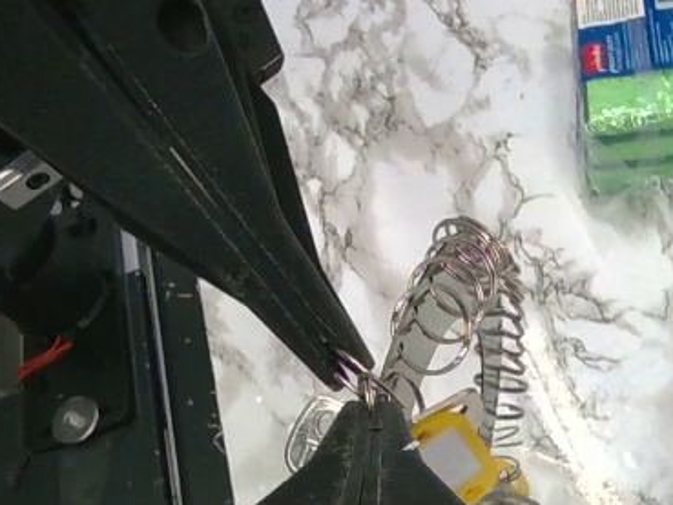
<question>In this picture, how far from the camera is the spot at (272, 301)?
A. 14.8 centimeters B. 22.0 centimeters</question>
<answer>A. 14.8 centimeters</answer>
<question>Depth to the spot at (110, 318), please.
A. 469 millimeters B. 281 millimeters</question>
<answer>A. 469 millimeters</answer>
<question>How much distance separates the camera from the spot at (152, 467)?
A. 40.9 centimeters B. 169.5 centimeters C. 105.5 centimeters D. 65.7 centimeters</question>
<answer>A. 40.9 centimeters</answer>
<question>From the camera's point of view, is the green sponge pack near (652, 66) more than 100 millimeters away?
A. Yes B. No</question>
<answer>A. Yes</answer>
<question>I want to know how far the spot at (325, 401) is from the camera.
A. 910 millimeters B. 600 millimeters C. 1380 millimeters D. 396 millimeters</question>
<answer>D. 396 millimeters</answer>
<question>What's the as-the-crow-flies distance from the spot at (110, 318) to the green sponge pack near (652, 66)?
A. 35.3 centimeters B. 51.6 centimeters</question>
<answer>A. 35.3 centimeters</answer>
